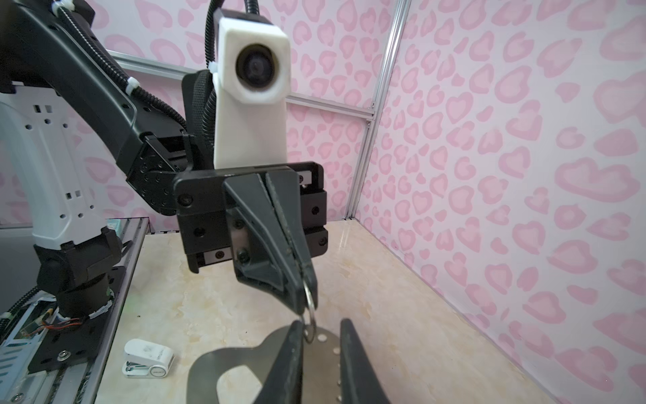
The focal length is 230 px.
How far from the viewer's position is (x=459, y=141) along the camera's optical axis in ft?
2.011

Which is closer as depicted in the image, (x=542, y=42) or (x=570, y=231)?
(x=570, y=231)

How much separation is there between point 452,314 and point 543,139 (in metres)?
0.421

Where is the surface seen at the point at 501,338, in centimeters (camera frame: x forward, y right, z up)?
(52.5, 42.1, -29.6)

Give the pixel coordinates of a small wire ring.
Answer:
(310, 307)

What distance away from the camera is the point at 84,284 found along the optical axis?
0.361 meters

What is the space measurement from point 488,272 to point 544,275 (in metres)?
0.105

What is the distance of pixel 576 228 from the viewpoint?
1.390 ft

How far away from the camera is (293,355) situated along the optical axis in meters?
0.073

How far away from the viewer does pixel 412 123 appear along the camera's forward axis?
0.740 meters

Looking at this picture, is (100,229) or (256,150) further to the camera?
(100,229)

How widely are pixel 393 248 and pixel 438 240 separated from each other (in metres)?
0.177

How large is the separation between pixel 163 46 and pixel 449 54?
750 millimetres

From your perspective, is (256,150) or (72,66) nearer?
(256,150)

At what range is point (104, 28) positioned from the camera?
498 mm

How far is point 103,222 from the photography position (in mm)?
353

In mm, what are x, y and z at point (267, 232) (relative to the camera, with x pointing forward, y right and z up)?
(107, -25, -13)

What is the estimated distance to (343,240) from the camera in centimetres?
78.3
